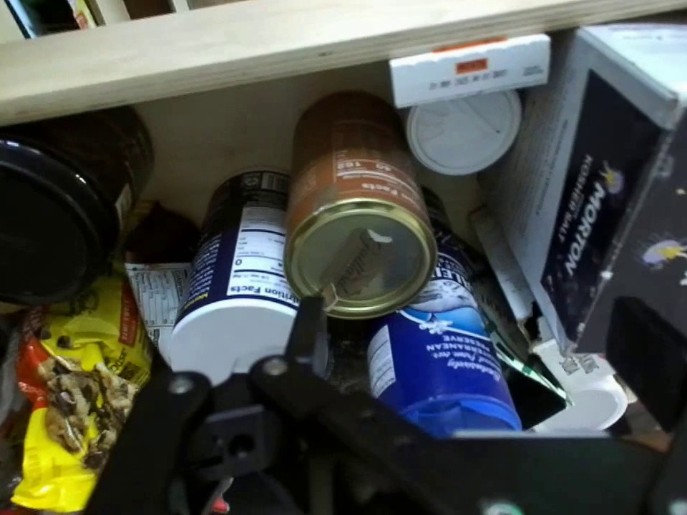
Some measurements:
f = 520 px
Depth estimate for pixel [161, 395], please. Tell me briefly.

Its depth is about 10.5 cm.

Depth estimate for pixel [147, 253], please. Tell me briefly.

Its depth is about 34.1 cm.

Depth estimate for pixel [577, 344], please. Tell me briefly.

Its depth is about 24.1 cm.

